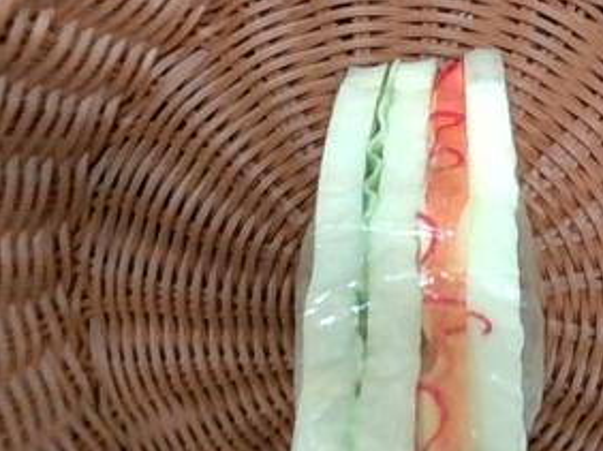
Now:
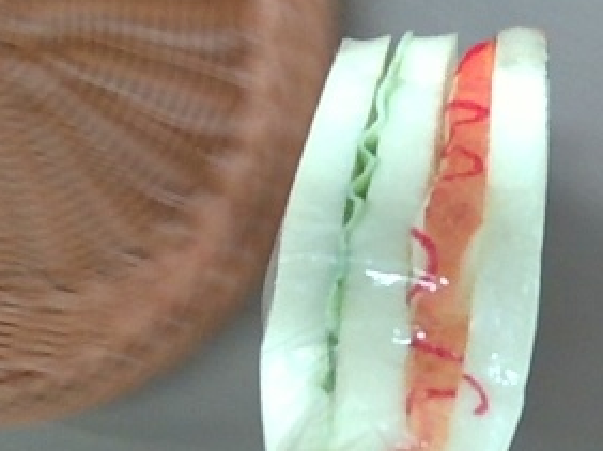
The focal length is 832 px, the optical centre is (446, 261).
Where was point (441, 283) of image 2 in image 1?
moved
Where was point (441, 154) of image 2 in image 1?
moved
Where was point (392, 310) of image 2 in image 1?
moved
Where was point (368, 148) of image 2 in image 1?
moved
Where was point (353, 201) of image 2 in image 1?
moved
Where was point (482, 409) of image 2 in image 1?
moved
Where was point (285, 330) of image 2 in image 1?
moved
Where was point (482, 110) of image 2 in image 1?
moved
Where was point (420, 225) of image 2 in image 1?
moved
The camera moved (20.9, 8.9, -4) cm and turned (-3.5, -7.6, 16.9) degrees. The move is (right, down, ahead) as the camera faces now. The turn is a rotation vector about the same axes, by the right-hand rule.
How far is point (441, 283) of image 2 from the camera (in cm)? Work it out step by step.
Same point in image 1: it moved, so can't triangulate
Estimated depth: about 14.4 cm
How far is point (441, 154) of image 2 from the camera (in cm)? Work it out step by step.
Same point in image 1: it moved, so can't triangulate
Estimated depth: about 15.9 cm
